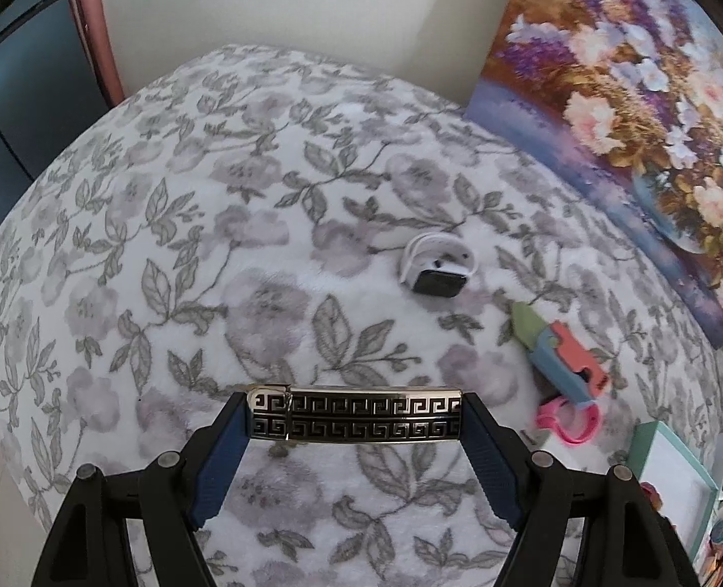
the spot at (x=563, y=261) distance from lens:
26.8 centimetres.
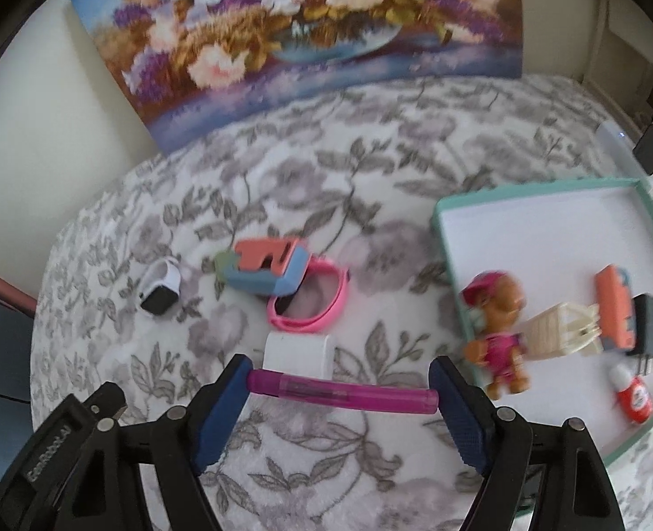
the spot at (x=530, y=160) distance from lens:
21.2 centimetres.
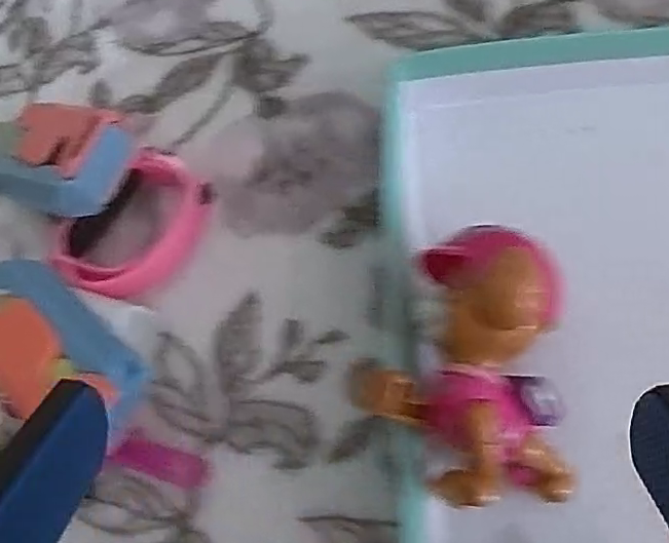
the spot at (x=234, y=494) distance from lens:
20.3 centimetres.
